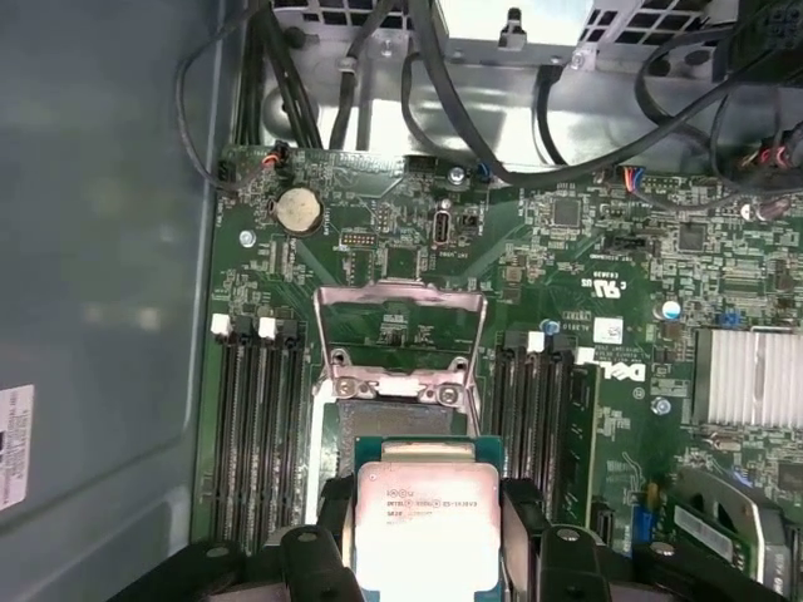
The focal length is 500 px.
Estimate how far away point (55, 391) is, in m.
0.137
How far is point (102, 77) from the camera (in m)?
0.141
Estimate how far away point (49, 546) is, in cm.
13.9
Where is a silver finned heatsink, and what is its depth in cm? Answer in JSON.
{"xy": [752, 378], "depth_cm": 21.7}
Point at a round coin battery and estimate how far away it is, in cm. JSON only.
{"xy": [296, 211], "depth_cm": 22.5}
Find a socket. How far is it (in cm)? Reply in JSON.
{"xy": [394, 378], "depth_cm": 21.9}
